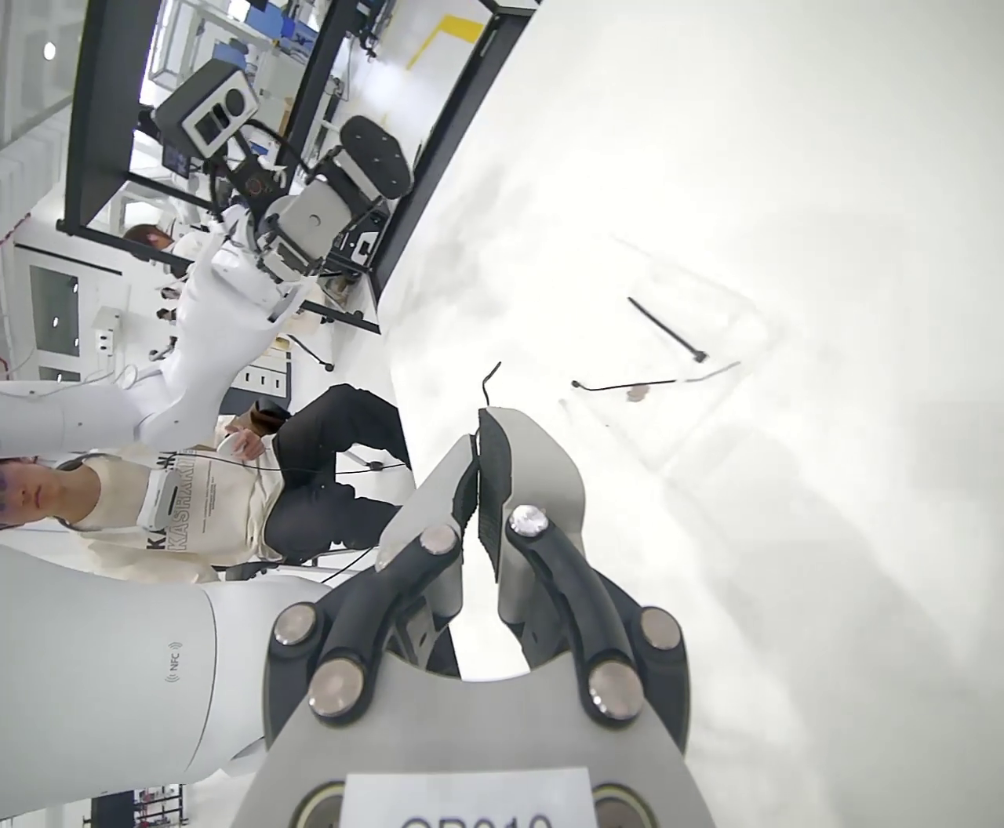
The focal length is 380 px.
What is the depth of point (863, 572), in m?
0.138
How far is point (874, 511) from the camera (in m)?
0.139
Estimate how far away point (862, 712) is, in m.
0.129
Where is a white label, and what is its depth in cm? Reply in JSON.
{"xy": [518, 797], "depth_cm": 4.9}
